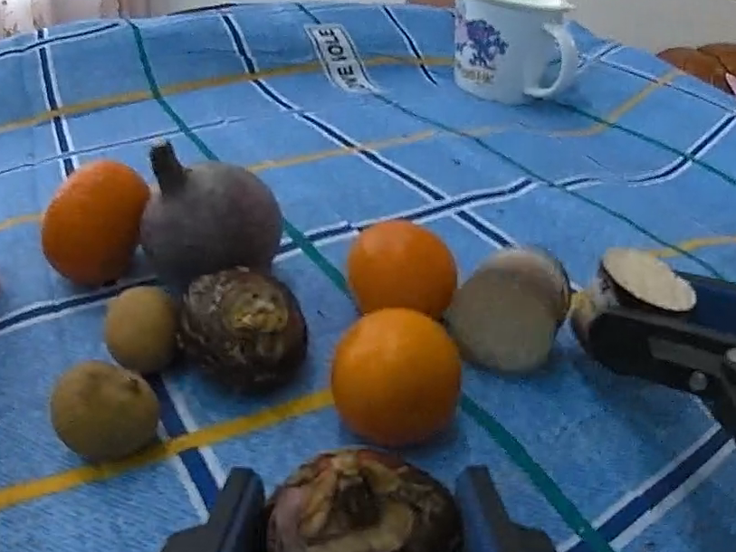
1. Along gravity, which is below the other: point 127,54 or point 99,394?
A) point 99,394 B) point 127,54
A) point 99,394
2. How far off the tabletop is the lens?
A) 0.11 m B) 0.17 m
A) 0.11 m
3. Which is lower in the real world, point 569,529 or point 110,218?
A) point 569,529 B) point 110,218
A) point 569,529
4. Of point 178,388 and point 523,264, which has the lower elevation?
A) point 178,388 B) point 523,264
A) point 178,388
